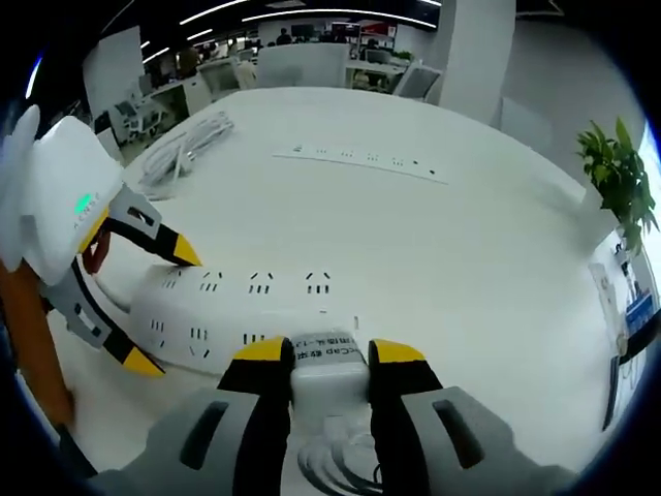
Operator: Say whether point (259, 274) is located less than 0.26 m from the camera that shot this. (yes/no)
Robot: yes
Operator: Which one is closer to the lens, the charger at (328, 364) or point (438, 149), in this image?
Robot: the charger at (328, 364)
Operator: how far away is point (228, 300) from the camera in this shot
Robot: 15.1 cm
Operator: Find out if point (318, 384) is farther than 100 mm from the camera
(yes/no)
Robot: no
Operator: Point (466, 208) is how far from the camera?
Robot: 26.7 cm
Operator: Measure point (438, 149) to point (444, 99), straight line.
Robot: 208.7 cm
